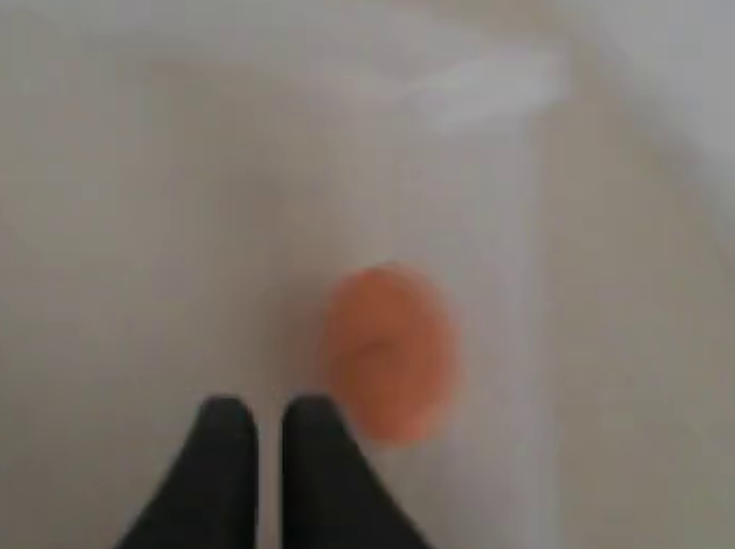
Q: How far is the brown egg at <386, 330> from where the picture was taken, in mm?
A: approx. 318 mm
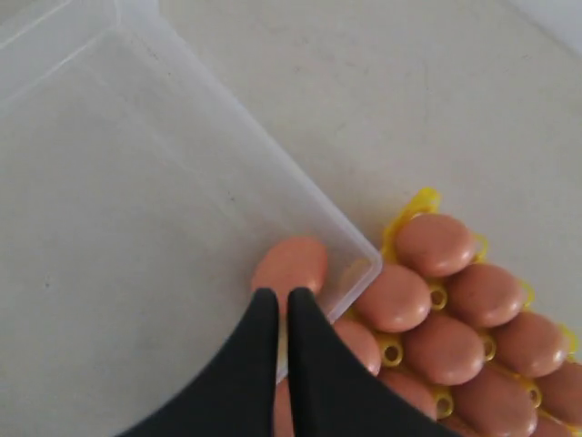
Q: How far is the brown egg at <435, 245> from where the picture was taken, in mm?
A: approx. 276 mm
